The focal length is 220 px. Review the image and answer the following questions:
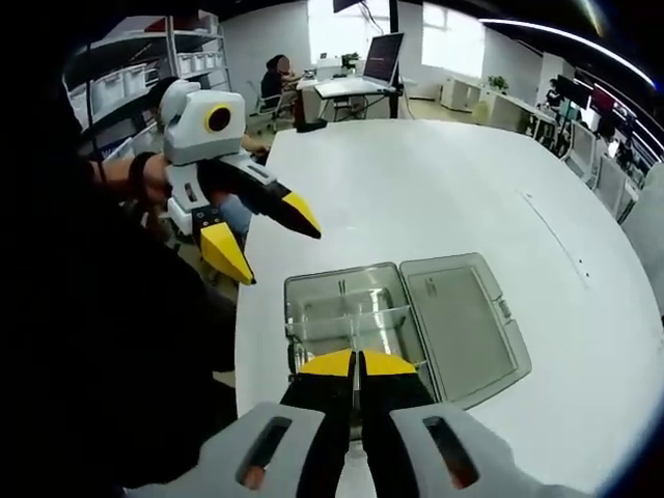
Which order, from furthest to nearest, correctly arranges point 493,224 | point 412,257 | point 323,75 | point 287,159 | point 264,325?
point 323,75
point 287,159
point 493,224
point 412,257
point 264,325

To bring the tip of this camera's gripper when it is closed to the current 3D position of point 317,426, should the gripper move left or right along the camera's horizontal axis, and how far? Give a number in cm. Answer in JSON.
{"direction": "left", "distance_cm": 2.0}

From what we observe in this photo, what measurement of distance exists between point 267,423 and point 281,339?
7.48 inches

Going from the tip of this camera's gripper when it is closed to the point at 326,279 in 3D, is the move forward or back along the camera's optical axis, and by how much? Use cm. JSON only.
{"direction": "forward", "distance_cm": 9.9}

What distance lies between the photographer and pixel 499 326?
7.65 inches

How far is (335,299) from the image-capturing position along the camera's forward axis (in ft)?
0.829

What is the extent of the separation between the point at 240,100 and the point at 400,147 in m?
0.455

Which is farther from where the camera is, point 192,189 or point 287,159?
point 287,159

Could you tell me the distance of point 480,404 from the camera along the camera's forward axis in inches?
6.29

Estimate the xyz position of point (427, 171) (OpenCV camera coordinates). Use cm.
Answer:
(17.2, -17.7, 43.0)

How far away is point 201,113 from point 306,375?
196 millimetres

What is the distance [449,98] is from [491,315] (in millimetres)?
4964

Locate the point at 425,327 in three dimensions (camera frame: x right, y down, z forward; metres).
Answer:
(0.077, 0.073, 0.201)

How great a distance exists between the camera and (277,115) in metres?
3.141

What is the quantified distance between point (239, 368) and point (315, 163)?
0.433 meters

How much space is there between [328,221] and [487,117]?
13.636 ft

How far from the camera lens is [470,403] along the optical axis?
0.140 metres

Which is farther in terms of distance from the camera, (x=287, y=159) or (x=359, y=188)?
(x=287, y=159)

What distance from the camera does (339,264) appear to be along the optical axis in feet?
0.941

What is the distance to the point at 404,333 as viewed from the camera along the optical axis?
21.6 centimetres

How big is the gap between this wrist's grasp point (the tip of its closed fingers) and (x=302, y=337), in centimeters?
10.8

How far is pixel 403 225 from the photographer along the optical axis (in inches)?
12.87

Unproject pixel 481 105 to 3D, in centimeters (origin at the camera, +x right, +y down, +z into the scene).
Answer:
(240.0, -267.0, 272.7)

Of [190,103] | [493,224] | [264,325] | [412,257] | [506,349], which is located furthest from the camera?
[493,224]

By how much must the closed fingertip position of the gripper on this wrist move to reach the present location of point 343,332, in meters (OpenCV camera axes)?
(-0.016, 0.027, 0.091)

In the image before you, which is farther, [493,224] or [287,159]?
[287,159]

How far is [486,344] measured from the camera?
0.186 m
